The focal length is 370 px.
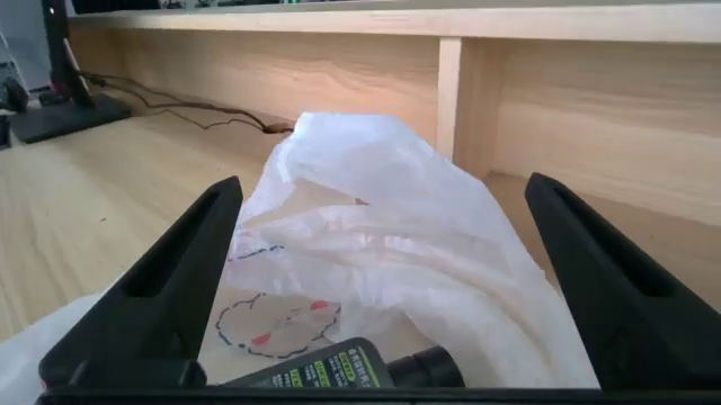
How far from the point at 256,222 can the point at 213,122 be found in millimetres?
513

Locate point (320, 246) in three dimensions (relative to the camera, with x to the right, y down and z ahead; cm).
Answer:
(-2.4, 2.9, 23.1)

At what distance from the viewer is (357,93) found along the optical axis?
19.81 inches

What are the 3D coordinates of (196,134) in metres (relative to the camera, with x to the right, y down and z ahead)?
(-0.273, -0.111, 0.622)

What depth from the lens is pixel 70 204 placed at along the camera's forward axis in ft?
1.42

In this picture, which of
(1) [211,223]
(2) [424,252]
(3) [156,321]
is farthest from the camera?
(2) [424,252]

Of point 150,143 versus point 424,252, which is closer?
point 424,252

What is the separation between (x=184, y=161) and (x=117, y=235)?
18.0 cm

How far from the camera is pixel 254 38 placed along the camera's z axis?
58.8cm

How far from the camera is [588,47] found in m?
0.31

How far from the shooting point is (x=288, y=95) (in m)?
0.60

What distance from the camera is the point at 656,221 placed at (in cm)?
32.4

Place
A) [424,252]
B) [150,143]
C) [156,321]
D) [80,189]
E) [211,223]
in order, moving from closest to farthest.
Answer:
[156,321] < [211,223] < [424,252] < [80,189] < [150,143]

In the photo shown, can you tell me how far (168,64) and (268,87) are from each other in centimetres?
35.7

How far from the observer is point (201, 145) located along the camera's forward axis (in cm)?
57.8

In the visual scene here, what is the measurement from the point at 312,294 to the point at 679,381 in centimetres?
19.7

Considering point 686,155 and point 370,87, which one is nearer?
point 686,155

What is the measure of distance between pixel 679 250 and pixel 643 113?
0.380ft

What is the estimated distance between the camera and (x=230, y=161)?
515mm

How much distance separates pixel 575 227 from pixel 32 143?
809mm

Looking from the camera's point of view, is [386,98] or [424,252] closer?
[424,252]

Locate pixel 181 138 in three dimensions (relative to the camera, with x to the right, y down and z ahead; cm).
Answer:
(-29.1, -10.1, 60.8)

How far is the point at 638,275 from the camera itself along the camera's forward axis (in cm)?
8.0
